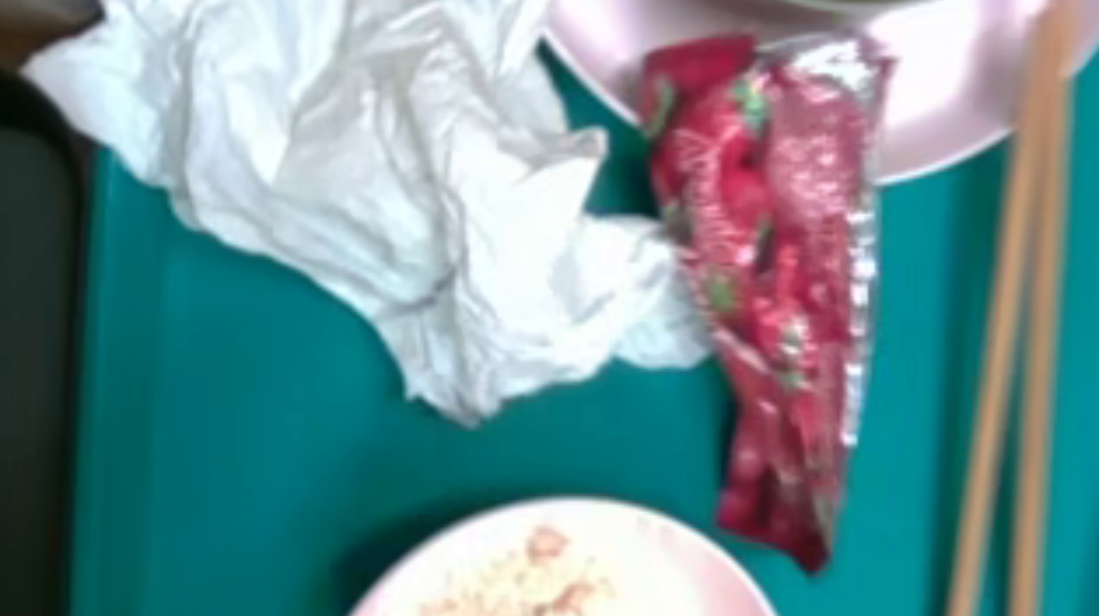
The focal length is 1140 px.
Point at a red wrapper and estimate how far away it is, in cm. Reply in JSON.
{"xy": [782, 271], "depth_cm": 27.0}
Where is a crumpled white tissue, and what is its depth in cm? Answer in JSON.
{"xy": [365, 99], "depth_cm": 24.6}
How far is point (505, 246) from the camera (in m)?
0.245
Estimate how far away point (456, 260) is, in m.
0.248
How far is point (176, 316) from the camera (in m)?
0.284
